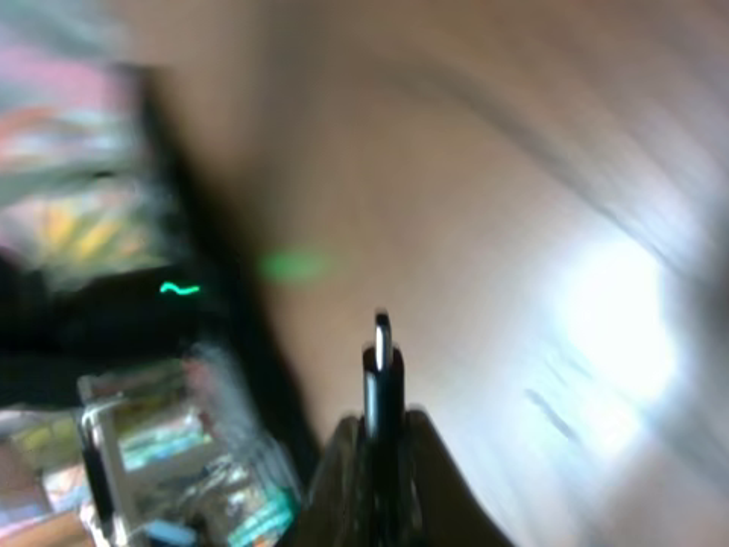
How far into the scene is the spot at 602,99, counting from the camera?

I'd estimate 10.3 centimetres.

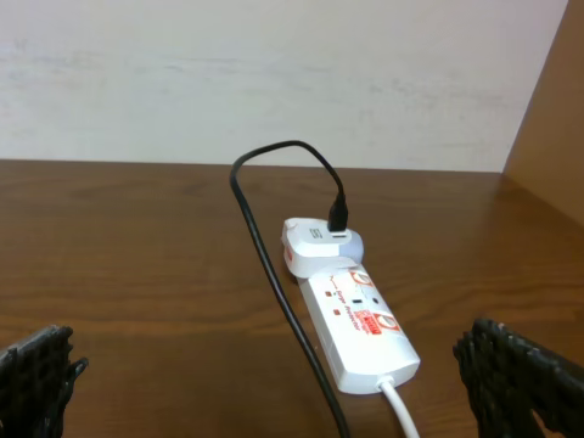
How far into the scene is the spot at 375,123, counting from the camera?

I'd estimate 65.1 centimetres.

